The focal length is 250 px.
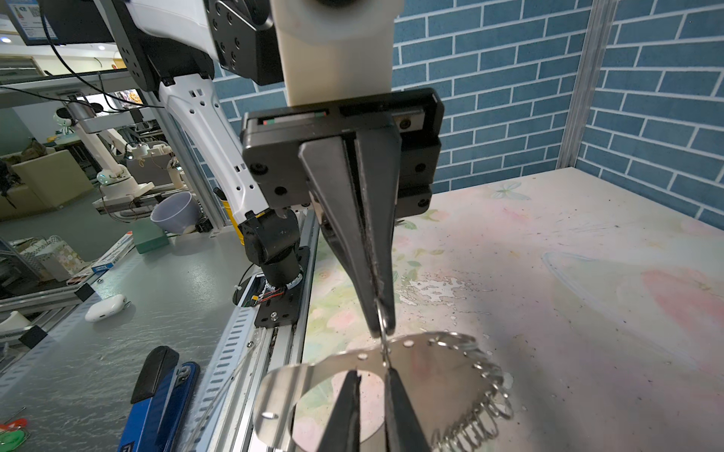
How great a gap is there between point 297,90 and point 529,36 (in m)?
0.72

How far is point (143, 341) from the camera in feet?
1.43

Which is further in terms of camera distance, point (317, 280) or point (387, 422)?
point (317, 280)

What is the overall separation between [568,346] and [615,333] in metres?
0.06

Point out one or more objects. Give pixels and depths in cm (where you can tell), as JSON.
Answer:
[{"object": "blue stapler", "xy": [156, 399], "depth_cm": 29.3}, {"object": "hoop", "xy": [444, 345]}]

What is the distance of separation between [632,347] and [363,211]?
39.3 centimetres

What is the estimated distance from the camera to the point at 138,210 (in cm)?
101.6

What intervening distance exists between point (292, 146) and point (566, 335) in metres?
0.39

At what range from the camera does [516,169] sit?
74.0cm

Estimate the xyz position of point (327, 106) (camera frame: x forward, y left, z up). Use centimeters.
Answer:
(12.1, 1.8, 5.7)

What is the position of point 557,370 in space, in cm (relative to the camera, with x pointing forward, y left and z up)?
(29.2, -22.1, -14.6)

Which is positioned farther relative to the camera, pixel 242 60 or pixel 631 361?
pixel 631 361

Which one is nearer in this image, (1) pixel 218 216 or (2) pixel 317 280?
(2) pixel 317 280

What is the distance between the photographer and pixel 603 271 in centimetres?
39.5

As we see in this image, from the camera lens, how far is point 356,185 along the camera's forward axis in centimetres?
11.4

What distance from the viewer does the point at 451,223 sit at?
57.0 cm

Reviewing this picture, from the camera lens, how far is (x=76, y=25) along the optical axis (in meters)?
0.53

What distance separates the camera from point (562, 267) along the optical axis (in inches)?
16.32
